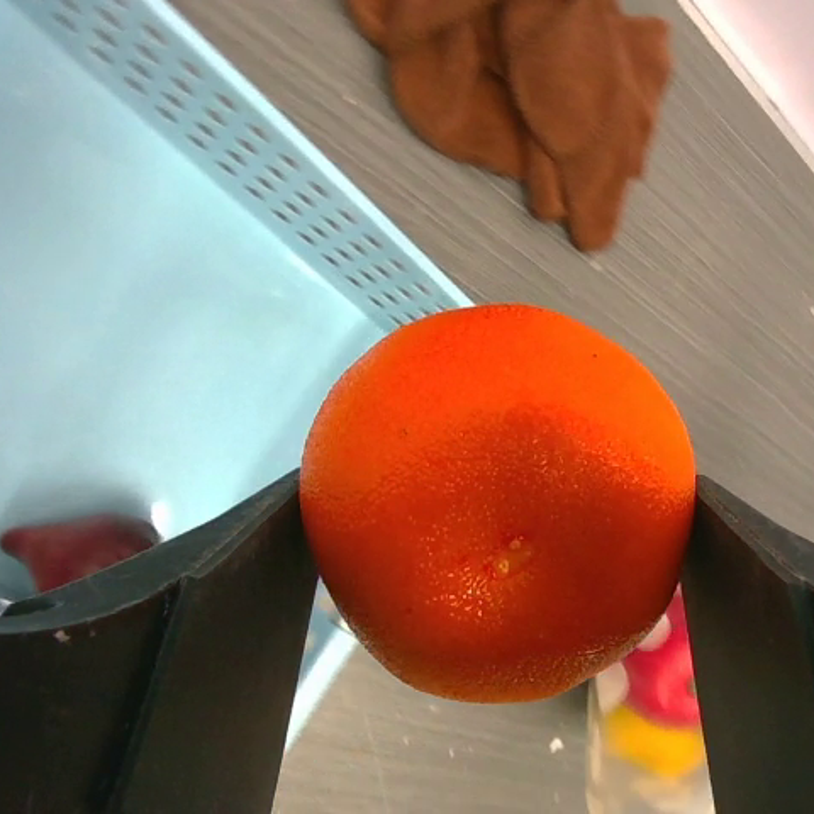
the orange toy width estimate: 7 centimeters
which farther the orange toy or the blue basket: the blue basket
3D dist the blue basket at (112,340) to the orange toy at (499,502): 25 centimeters
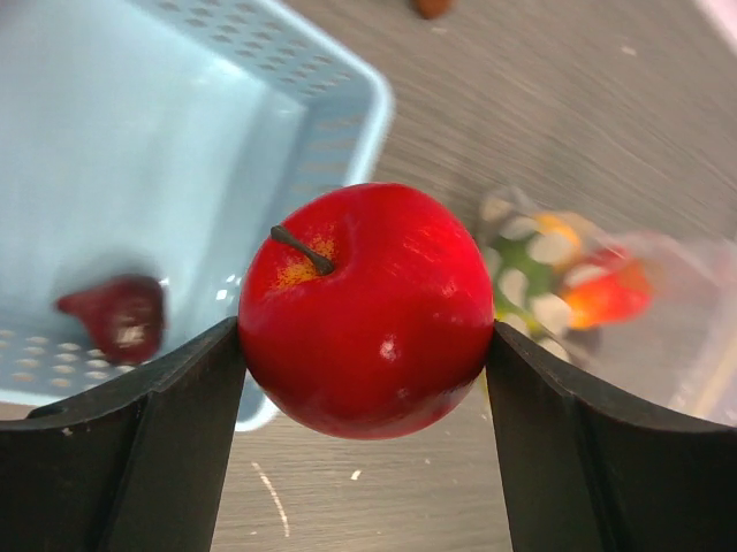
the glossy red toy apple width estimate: 7 centimeters
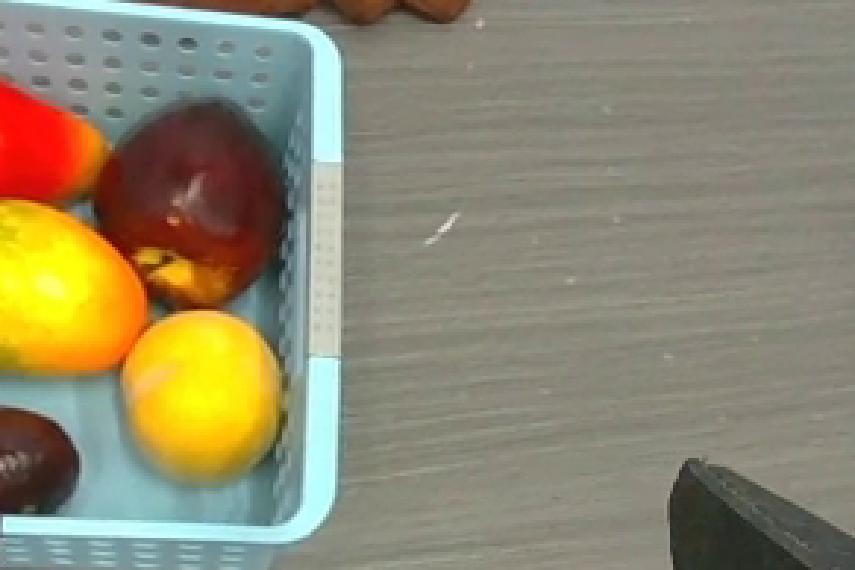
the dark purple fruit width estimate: 7 centimeters
